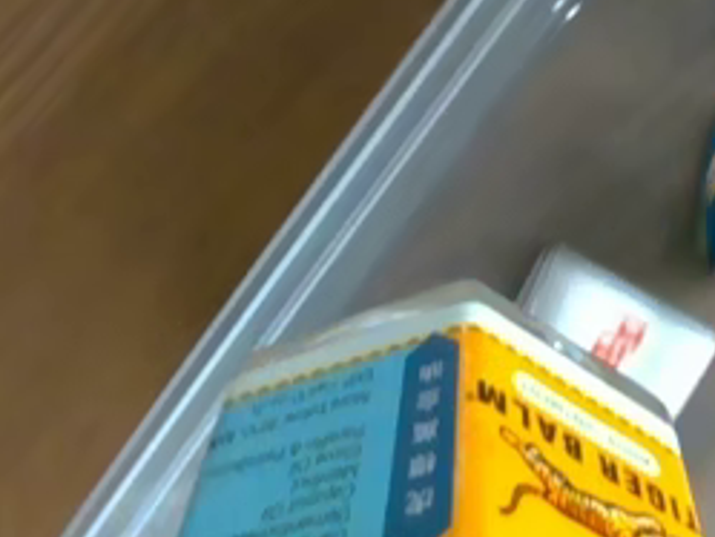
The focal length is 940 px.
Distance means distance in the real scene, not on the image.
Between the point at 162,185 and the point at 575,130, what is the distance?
0.418ft

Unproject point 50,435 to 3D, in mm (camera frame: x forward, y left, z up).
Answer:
(301, 96, -53)

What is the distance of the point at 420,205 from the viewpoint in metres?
0.28

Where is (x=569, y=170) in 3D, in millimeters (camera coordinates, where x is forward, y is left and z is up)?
(275, -64, 29)

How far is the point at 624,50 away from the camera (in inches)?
10.74

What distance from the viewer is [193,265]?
0.29 m

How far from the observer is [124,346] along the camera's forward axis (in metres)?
0.30

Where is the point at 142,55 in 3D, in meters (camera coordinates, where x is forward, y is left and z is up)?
(0.296, 0.066, 0.066)

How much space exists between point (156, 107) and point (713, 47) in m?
0.17

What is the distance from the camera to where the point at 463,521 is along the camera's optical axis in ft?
0.20

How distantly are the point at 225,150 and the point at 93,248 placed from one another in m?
0.05

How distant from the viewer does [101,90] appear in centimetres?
29.8

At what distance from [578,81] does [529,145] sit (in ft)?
0.08

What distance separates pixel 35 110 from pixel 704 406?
225 millimetres

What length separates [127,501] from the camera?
212mm

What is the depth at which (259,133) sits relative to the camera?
0.29 m

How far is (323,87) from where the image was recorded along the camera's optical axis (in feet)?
0.94

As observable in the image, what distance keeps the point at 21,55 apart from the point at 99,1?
0.03 meters
